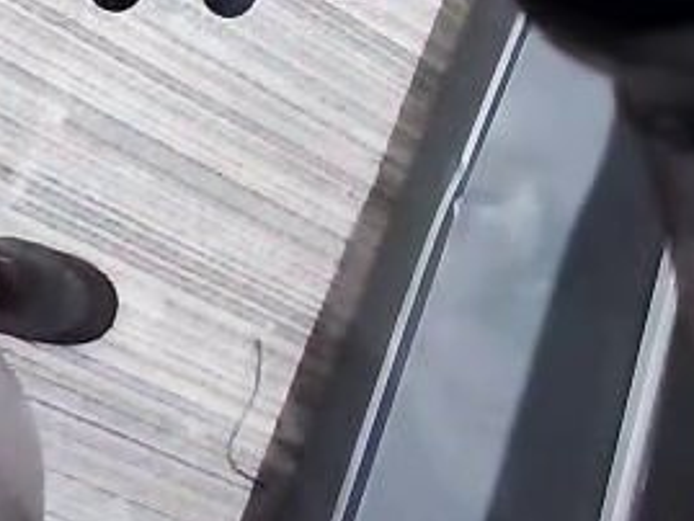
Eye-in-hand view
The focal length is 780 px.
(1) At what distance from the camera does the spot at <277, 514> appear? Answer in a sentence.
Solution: The camera is separated from the spot at <277, 514> by 59.9 cm.
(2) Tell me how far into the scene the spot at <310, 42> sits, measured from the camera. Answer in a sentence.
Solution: The spot at <310, 42> has a depth from the camera of 67.4 cm.
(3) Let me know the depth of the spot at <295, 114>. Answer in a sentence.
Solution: The depth of the spot at <295, 114> is 66.4 cm.
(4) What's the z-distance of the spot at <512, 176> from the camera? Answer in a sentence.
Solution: The range from the camera to the spot at <512, 176> is 59.5 cm.
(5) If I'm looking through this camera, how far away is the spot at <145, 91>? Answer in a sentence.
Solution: The depth at the spot at <145, 91> is 59.9 cm.
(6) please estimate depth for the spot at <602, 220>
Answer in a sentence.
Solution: In camera coordinates, the spot at <602, 220> has a depth of 62.9 cm.
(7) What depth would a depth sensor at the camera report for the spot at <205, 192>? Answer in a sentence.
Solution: Measured from the camera, the spot at <205, 192> is 62.1 cm away.
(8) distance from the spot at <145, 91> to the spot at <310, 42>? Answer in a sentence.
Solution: A string stretched from the spot at <145, 91> to the spot at <310, 42> would measure 15.9 cm.
